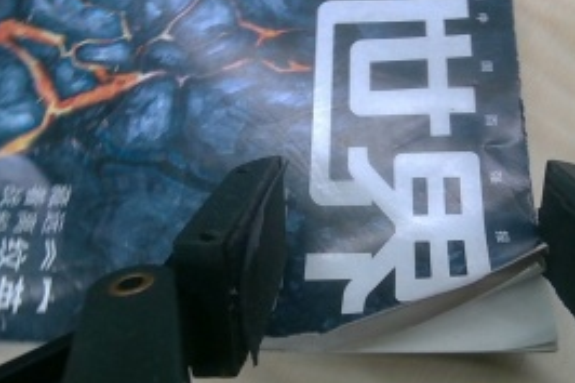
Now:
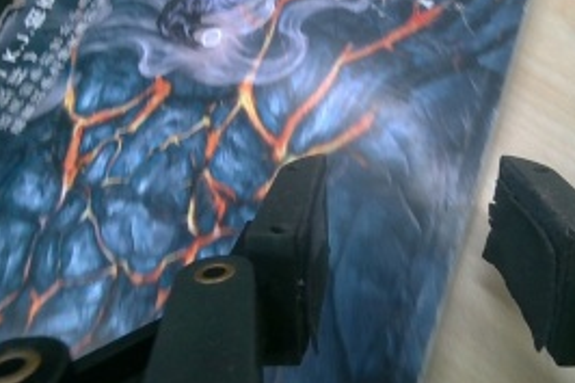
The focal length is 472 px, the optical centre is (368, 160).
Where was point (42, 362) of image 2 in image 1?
on the gripper
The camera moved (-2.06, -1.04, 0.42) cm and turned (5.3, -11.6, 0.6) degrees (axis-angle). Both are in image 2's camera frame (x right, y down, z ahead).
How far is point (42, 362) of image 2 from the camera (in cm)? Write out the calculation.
In image 1: it moves with the camera, so can't triangulate
Depth by eye: about 5.3 cm
